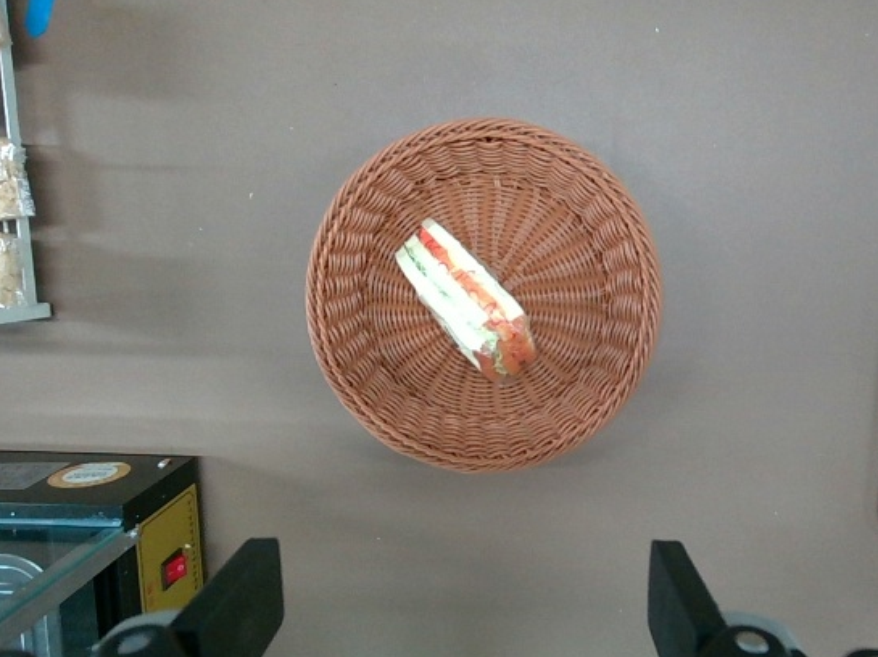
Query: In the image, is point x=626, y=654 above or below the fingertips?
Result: Below.
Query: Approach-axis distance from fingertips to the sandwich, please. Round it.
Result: Approximately 31 cm.
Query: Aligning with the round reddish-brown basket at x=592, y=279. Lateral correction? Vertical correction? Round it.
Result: Right: 8 cm / up: 5 cm.
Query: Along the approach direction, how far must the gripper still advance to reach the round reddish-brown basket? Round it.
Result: Approximately 40 cm.
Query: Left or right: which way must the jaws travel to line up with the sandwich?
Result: Left.
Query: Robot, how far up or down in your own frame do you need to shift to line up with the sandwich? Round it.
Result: Up: 4 cm.
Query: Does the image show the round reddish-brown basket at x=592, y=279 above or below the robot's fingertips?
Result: Above.
